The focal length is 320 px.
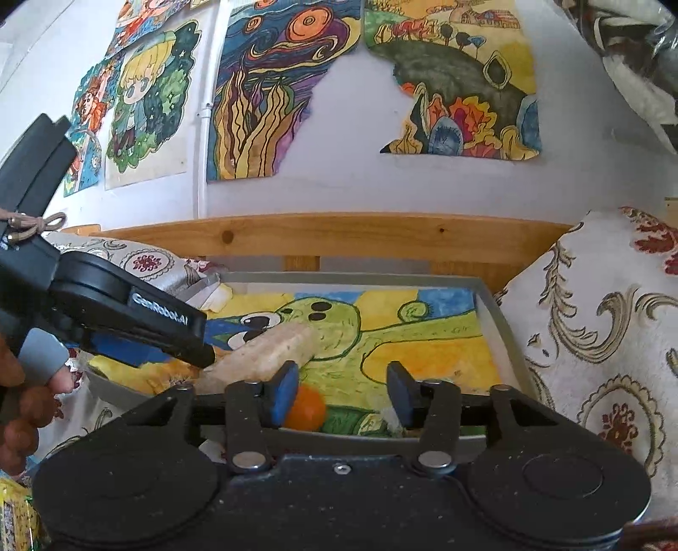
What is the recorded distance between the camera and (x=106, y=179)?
535mm

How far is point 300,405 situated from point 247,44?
22.62 inches

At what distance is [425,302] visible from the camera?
1.180 ft

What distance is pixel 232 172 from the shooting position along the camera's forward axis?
47.0 centimetres

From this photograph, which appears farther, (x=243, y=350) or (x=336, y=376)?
(x=336, y=376)

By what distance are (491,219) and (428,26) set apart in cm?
32.8

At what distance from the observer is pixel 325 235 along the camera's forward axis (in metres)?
0.39

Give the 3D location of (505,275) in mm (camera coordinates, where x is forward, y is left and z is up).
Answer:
(350, -198, 20)

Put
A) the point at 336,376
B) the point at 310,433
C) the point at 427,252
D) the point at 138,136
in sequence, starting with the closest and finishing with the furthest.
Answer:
1. the point at 310,433
2. the point at 336,376
3. the point at 427,252
4. the point at 138,136

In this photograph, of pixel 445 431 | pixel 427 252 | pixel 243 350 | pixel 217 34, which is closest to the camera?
pixel 445 431

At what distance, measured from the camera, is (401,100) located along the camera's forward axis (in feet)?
1.30

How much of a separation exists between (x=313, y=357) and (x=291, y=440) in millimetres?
137

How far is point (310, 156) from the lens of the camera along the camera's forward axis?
0.44 metres

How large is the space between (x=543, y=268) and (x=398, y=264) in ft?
0.57

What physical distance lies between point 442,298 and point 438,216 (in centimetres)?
9.7

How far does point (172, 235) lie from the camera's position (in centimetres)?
44.1

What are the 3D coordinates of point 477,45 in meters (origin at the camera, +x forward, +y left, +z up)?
(0.341, -0.204, 0.375)

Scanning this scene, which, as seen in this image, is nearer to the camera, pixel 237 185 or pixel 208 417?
pixel 208 417

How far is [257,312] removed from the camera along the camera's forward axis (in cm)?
37.5

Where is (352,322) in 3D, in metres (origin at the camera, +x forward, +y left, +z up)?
(0.341, -0.010, -0.033)

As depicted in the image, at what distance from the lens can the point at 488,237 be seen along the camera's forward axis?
0.35 m

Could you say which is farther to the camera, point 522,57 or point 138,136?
point 138,136

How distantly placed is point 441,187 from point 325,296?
22.2cm
